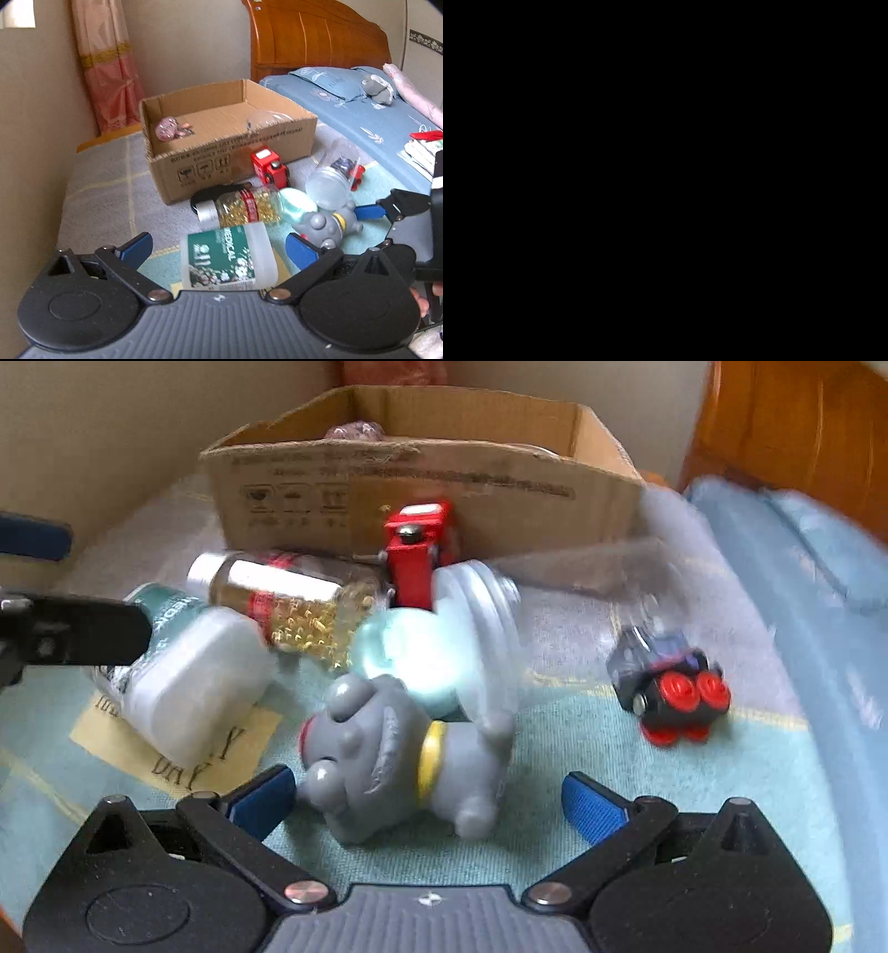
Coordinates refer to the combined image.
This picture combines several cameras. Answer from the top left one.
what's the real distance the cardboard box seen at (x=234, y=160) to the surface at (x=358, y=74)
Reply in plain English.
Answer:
I'd say 1372 mm.
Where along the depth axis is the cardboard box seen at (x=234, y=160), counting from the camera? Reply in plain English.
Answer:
Approximately 267 mm.
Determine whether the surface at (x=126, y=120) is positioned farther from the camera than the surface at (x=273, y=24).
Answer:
No
